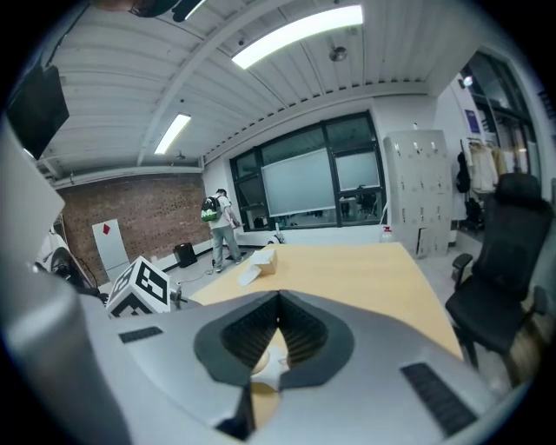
Query: Range to the spot at pixel (302,197)?
1. 280 cm
2. 523 cm
3. 150 cm
Result: 1. 280 cm
Query: If I drew a straight line from the spot at pixel (302,197) to the brick wall at (165,216), how long would it be?
1. 1582 cm
2. 740 cm
3. 162 cm
4. 346 cm
Result: 4. 346 cm
Query: At what distance from the camera does the brick wall at (165,216) appear?
1. 142 cm
2. 1018 cm
3. 274 cm
4. 528 cm
Result: 3. 274 cm
Query: What distance is the spot at pixel (234,323) from the camera at?
1. 4 cm
2. 6 cm
3. 2 cm
Result: 2. 6 cm
Query: What depth would a depth sensor at the camera report for the spot at pixel (228,259)?
1. 72 cm
2. 145 cm
3. 291 cm
Result: 3. 291 cm
Query: How far into the scene is the spot at pixel (263,202), counting from the camera?
1. 603 cm
2. 323 cm
Result: 2. 323 cm
Query: which one closer to camera, the spot at pixel (378,262) or the spot at pixel (245,245)?
1. the spot at pixel (245,245)
2. the spot at pixel (378,262)
Result: 2. the spot at pixel (378,262)
